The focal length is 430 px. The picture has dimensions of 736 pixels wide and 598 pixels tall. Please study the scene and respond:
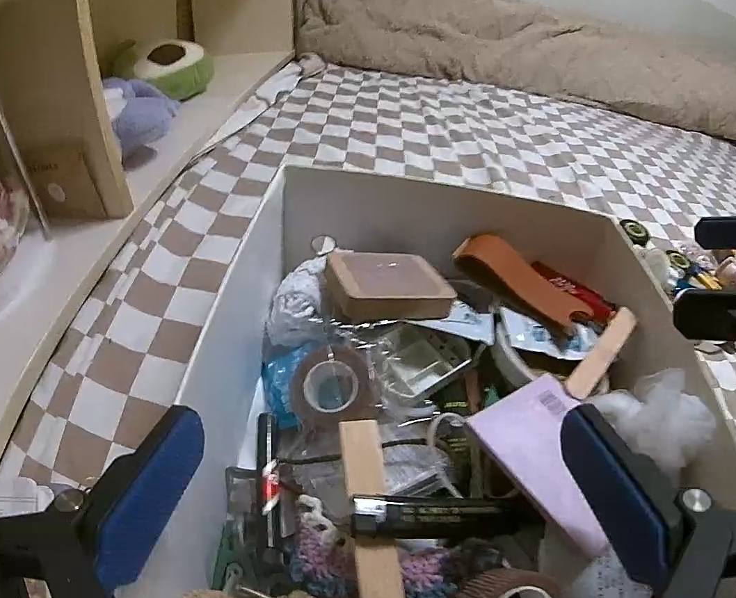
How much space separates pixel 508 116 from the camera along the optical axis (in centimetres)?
74.2

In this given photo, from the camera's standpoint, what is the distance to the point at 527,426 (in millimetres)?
198

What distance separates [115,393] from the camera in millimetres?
265

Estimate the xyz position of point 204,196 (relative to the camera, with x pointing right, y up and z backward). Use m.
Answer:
(-0.184, 0.114, -0.444)

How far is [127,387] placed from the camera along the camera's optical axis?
0.271 m

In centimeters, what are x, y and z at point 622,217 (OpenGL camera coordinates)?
(36.2, 11.4, -52.4)

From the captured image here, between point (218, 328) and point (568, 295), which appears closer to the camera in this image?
point (218, 328)

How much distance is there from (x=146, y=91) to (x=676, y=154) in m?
1.016

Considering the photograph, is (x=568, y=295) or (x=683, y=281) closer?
(x=568, y=295)

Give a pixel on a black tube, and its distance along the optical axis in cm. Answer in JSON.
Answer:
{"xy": [439, 516], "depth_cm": 16.4}

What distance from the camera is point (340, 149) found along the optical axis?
0.562 metres

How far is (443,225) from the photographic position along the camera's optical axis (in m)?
0.316

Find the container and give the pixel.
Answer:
(258, 256)

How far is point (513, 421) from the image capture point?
20.1 centimetres

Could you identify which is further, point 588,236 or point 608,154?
point 608,154

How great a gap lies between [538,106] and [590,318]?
709 mm

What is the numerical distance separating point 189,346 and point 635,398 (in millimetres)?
308

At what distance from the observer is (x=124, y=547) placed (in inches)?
2.59

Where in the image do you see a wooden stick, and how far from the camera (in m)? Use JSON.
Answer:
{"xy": [379, 580], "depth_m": 0.148}

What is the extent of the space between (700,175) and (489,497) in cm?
86.1
